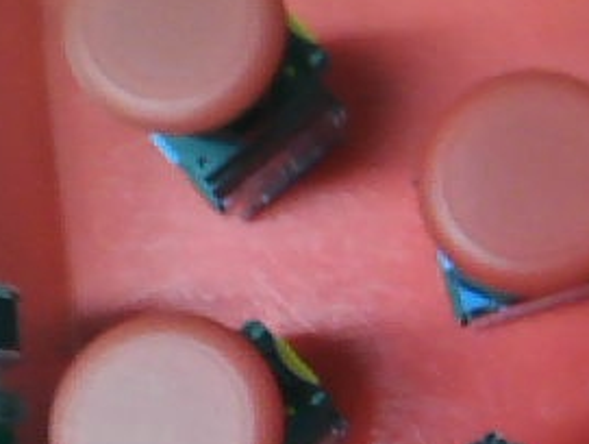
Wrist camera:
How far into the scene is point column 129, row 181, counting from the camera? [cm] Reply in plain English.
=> The depth is 26.8 centimetres.
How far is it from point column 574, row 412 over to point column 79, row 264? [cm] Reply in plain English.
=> 12.3 centimetres
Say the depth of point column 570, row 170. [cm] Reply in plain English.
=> Around 17.6 centimetres.
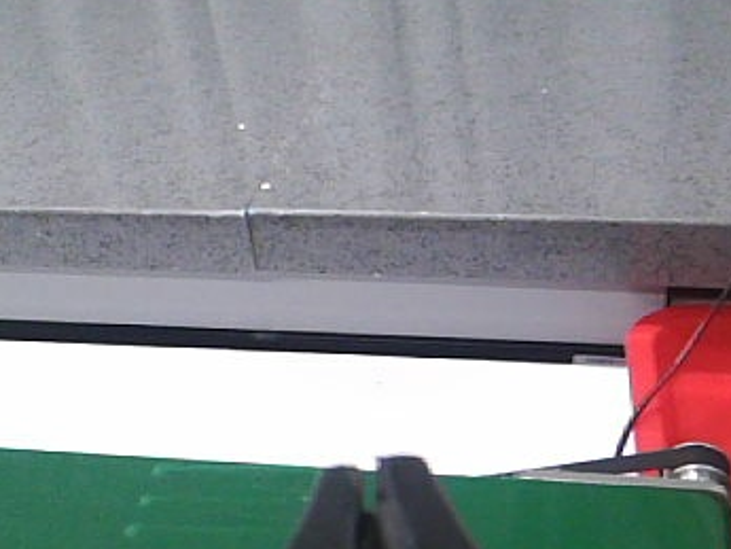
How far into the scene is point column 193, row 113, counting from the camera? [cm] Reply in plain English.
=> The depth is 66.9 centimetres.
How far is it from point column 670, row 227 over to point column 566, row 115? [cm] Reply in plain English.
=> 13.7 centimetres
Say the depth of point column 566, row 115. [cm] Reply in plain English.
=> Around 62.0 centimetres.
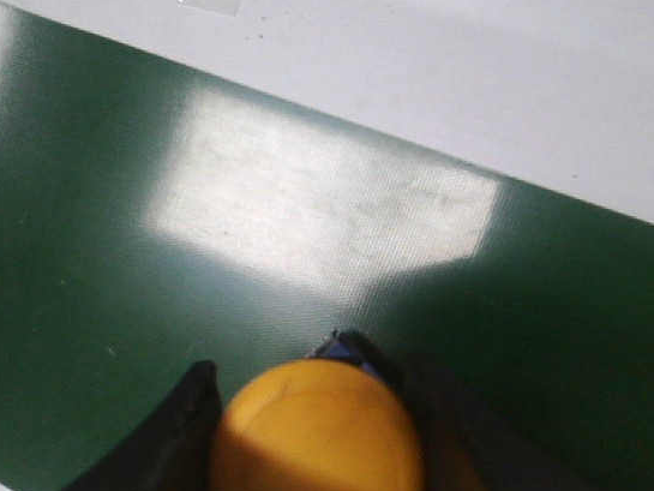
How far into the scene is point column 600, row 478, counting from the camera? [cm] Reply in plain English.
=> The depth is 16.1 centimetres.
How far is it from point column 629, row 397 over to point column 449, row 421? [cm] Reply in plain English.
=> 9.7 centimetres
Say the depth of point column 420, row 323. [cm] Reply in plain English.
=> Around 17.3 centimetres.
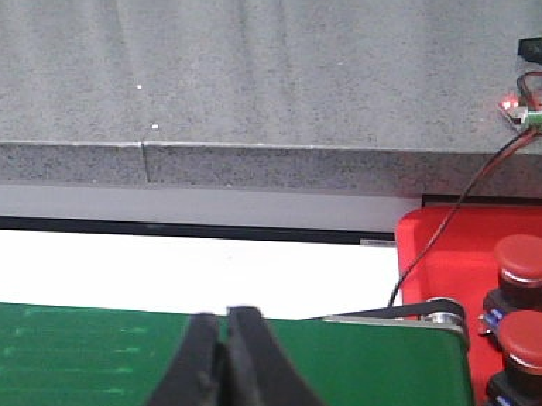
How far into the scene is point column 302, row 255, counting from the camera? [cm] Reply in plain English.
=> The depth is 57.3 centimetres.
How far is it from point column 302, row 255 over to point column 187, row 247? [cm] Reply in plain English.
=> 9.8 centimetres
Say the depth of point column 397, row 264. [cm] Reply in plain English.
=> Around 56.4 centimetres.
